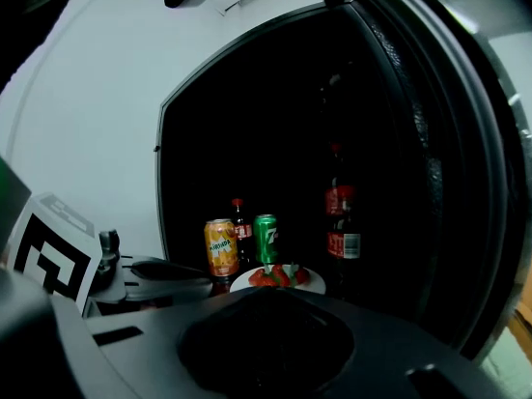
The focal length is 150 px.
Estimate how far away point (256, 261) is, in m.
0.337
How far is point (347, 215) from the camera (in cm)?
17.4
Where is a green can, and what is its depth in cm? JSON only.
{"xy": [265, 226], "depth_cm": 31.0}
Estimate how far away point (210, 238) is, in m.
0.256
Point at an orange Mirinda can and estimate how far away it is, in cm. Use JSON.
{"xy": [219, 233], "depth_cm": 25.8}
